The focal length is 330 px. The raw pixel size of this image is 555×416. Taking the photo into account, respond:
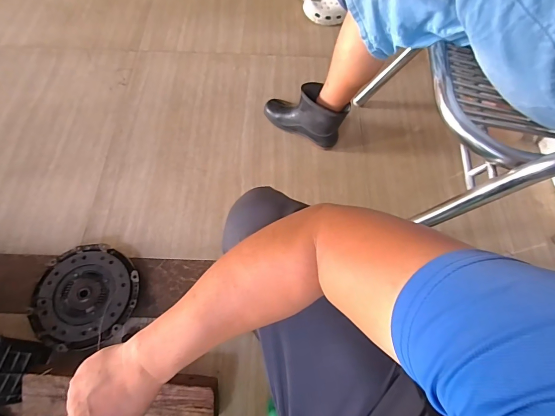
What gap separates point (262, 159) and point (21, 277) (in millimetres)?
718

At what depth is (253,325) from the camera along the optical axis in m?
0.342

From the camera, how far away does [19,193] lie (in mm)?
942

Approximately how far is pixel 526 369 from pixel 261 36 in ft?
4.484

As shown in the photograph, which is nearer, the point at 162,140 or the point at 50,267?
the point at 50,267

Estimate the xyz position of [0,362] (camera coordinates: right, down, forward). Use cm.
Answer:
(-52.7, 29.2, 62.0)

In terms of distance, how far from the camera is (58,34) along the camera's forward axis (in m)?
1.280

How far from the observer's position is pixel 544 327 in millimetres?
159

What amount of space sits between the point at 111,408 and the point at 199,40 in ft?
4.191

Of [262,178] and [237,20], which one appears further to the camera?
[237,20]

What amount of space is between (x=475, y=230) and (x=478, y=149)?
417 millimetres

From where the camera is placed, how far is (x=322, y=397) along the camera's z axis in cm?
41.9

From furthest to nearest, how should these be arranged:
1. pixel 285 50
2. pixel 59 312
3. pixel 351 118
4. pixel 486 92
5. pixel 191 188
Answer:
pixel 285 50 → pixel 351 118 → pixel 191 188 → pixel 59 312 → pixel 486 92

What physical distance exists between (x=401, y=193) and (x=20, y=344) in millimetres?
1007

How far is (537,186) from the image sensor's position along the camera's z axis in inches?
41.48

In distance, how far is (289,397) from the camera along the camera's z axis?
0.428m

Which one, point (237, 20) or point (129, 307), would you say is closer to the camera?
point (129, 307)

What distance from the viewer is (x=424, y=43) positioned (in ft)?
2.329

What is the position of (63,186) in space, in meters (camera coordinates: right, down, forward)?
(-0.631, -0.064, 0.967)

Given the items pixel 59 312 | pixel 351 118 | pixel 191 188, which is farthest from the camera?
pixel 351 118

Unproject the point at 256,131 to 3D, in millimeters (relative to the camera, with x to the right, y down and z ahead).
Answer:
(-68, -249, 1078)

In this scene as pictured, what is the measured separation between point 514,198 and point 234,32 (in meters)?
1.128

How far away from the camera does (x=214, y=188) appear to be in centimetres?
97.9
